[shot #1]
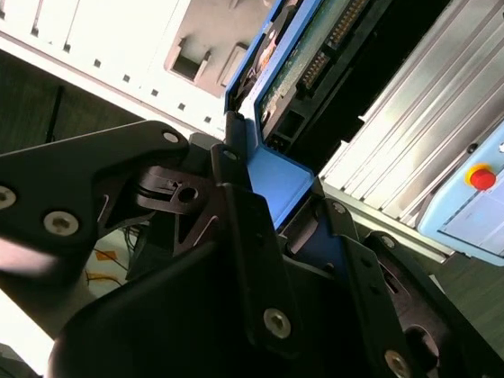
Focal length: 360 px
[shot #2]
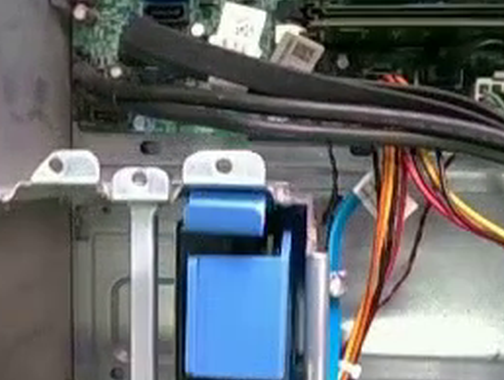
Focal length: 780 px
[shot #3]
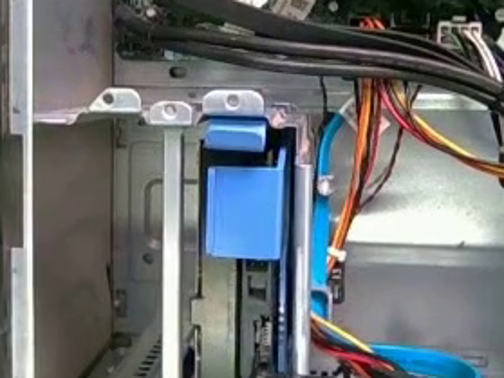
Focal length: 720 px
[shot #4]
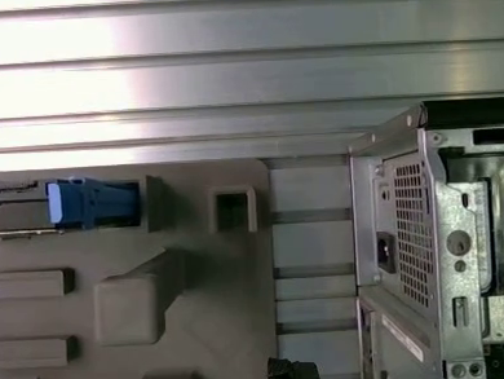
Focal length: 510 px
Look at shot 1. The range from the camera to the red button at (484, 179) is 49.1 cm.
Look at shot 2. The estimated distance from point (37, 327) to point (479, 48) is 18.4 cm.
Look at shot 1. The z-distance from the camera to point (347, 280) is 9.3 cm.
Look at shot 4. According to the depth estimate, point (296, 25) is 37.3 cm from the camera.
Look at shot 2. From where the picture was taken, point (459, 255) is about 31.3 cm away.
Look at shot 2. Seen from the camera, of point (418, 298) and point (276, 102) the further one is point (418, 298).
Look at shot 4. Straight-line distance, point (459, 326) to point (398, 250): 10.9 cm.
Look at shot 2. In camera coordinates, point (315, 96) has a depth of 23.1 cm.
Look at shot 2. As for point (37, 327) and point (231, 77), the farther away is point (37, 327).
